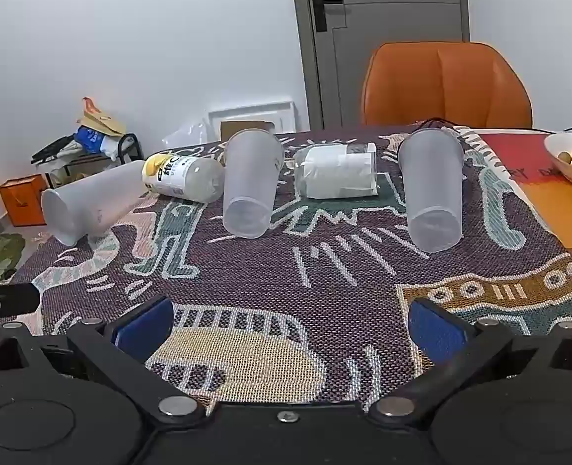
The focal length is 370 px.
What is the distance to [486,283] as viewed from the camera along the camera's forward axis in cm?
29.5

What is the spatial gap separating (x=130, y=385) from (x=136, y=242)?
41.9 cm

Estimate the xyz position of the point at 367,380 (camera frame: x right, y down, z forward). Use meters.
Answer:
(0.057, 0.105, 0.244)

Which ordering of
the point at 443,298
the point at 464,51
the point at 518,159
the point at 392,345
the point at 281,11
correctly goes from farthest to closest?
the point at 281,11 → the point at 464,51 → the point at 518,159 → the point at 443,298 → the point at 392,345

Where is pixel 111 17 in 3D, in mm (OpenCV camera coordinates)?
(-951, -1153, 1606)

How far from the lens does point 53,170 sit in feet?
6.197

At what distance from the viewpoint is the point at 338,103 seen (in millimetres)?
1799

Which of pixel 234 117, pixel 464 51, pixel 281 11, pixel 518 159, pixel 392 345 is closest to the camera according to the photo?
pixel 392 345

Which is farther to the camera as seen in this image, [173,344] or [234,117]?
[234,117]

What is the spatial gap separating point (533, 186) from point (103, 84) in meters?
2.106

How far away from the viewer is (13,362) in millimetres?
72

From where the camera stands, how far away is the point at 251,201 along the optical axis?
0.393 meters

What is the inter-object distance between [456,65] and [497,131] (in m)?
0.311

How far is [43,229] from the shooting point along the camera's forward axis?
2165mm

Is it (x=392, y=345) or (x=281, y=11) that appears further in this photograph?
(x=281, y=11)

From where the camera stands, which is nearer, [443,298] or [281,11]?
[443,298]

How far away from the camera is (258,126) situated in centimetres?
186.4

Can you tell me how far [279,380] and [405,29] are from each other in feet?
5.927

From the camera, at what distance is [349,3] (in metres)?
1.523

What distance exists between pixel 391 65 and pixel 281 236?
2.164ft

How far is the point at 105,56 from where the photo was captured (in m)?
1.731

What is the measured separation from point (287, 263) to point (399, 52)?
2.460 ft

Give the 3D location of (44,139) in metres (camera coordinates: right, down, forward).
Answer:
(-1.576, -0.583, 2.000)
